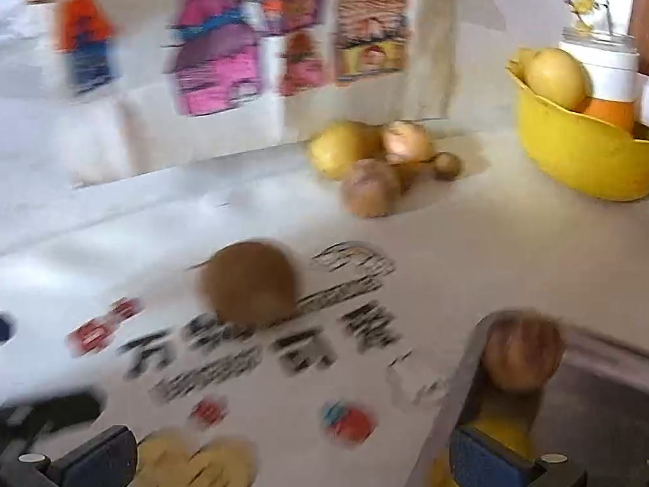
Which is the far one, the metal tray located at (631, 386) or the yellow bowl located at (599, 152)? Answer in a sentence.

Between the metal tray located at (631, 386) and the yellow bowl located at (599, 152), the greater distance from the camera belongs to the yellow bowl.

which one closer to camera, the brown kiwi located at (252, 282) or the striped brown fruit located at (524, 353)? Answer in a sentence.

Depth-wise, of the brown kiwi located at (252, 282) and the striped brown fruit located at (524, 353), the nearer is the striped brown fruit.

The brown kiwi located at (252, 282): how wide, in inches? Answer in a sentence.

From the image, the width of the brown kiwi located at (252, 282) is estimated at 2.5 in.

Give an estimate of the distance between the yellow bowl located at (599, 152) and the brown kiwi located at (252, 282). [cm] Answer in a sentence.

A straight line from the yellow bowl located at (599, 152) to the brown kiwi located at (252, 282) would be 32.4 cm long.

